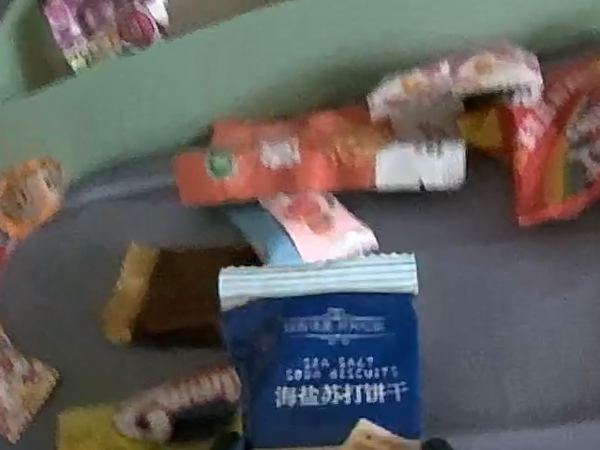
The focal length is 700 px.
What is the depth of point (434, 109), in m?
0.240
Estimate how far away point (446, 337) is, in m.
0.223
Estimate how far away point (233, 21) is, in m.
0.273
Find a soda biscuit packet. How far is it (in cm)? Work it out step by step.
Pixel: (323, 340)
Opposite edges: (232, 360), (418, 345)
Size in the image = sqrt((418 - 232)**2 + (360 - 345)**2) = 187 px
Actual size ~ 4.2 cm
Distance = focal length * actual size / size in the image = 700 * 4.2 / 187 = 15.7 cm
